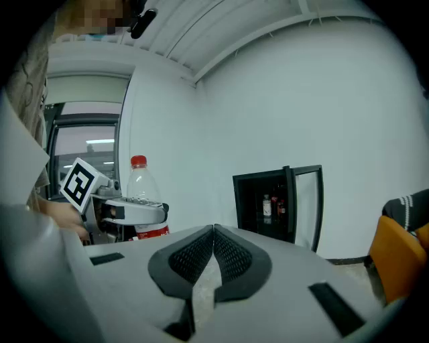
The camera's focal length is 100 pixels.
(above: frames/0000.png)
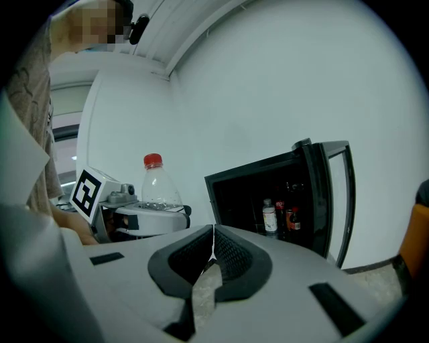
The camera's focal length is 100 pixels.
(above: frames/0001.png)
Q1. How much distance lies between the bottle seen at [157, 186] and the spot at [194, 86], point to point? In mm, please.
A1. 1263 millimeters

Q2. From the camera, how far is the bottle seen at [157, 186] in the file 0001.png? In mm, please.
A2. 143 millimeters

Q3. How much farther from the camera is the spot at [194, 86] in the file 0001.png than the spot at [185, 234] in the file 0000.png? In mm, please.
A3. 843 millimeters

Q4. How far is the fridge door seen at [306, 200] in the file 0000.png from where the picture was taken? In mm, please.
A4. 679 millimeters

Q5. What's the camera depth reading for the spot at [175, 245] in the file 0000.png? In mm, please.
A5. 63 millimeters

